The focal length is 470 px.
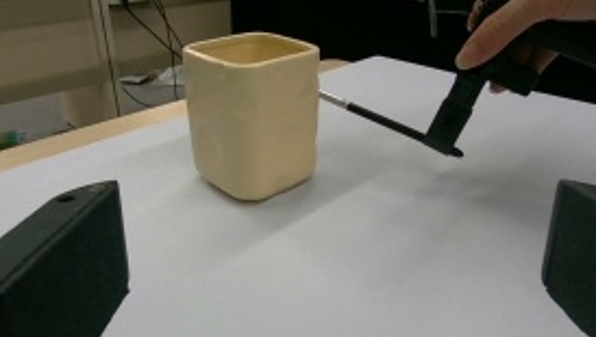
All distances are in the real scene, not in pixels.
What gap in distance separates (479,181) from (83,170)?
1.129 ft

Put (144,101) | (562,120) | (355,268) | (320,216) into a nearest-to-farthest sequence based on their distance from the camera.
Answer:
(355,268) → (320,216) → (562,120) → (144,101)

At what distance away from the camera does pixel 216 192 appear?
0.39m

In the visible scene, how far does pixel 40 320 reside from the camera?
2.58 inches

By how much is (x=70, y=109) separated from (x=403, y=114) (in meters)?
1.83

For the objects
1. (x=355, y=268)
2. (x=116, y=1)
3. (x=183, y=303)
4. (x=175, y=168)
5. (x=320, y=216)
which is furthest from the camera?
(x=116, y=1)

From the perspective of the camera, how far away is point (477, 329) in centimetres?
26.0

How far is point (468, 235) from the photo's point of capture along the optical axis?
335mm

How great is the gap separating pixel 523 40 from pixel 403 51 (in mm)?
1101

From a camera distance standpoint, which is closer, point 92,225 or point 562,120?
point 92,225

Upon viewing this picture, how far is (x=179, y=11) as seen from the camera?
1.75m

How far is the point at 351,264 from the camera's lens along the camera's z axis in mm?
308

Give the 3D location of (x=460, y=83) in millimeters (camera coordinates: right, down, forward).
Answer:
(116, -61, 338)

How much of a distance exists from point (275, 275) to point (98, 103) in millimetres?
1698

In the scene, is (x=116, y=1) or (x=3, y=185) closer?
(x=3, y=185)

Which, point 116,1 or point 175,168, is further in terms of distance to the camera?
point 116,1

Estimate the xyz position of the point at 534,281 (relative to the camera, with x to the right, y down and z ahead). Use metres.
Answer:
(0.147, 0.070, 0.293)

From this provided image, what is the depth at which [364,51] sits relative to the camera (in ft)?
4.84

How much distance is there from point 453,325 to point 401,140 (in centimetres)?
24.4

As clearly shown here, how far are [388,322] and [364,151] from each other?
0.715ft

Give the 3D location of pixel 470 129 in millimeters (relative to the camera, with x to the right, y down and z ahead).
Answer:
(184, -42, 503)

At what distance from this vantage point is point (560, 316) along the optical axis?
267 mm

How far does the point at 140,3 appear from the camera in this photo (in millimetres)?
1631
